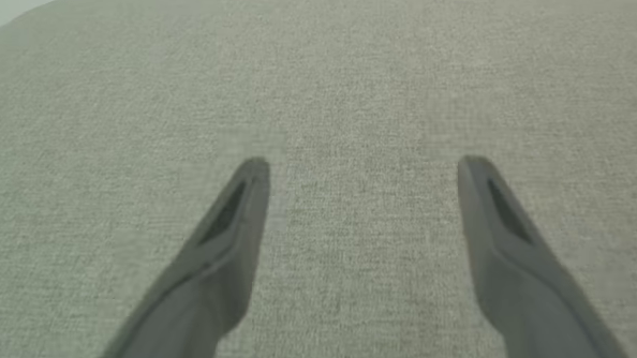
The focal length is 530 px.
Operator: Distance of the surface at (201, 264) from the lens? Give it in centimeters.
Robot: The surface at (201, 264) sits about 8.7cm away.
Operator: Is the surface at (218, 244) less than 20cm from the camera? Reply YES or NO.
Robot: YES
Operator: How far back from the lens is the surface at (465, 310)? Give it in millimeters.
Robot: 180mm or so.
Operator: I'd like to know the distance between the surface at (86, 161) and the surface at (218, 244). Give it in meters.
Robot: My estimate is 0.198m.
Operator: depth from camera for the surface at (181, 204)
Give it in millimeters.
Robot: It's roughly 231mm from the lens.
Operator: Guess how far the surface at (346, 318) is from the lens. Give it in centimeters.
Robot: I'd estimate 18.4cm.
